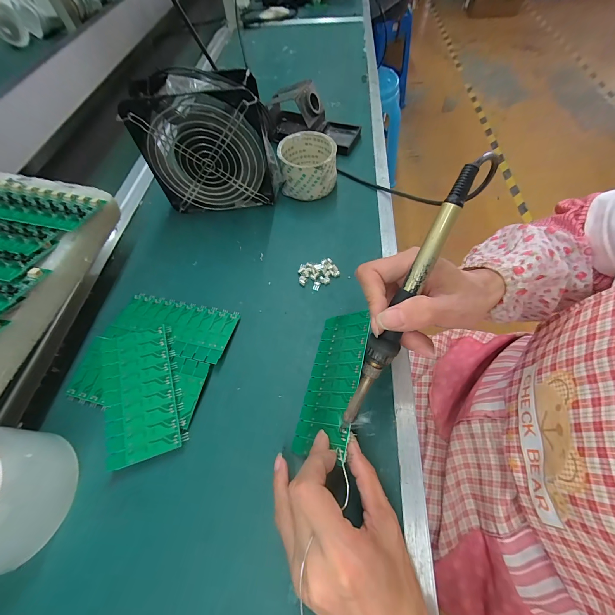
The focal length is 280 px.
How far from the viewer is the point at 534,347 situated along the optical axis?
285 millimetres

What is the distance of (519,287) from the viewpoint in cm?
23.7

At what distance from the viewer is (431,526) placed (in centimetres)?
34.3

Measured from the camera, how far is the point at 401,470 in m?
0.238

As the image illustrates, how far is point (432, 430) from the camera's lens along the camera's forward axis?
379 mm

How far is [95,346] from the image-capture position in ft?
1.002

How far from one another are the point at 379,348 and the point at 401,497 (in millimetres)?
133

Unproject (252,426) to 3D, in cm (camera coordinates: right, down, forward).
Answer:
(-5.2, 11.3, 26.6)

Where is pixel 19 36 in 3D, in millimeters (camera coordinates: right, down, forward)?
(-853, -804, 834)

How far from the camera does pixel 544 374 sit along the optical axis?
0.810ft

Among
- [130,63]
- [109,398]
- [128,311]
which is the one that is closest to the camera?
[109,398]

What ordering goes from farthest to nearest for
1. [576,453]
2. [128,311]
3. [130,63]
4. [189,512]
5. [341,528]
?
[130,63]
[128,311]
[189,512]
[576,453]
[341,528]

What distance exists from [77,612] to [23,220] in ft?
1.113

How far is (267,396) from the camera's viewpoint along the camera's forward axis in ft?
0.923

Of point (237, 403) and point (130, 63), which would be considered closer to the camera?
point (237, 403)

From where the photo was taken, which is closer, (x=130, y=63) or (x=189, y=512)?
(x=189, y=512)

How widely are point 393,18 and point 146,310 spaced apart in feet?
7.072

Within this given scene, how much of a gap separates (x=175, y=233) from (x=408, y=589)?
447 millimetres

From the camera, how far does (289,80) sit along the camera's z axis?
2.118 feet

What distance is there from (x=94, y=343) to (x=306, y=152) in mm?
389

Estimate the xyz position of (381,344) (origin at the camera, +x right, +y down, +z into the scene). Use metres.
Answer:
(0.051, 0.026, 0.194)

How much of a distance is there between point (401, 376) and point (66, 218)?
37.7 centimetres

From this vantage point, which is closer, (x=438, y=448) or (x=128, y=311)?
(x=128, y=311)
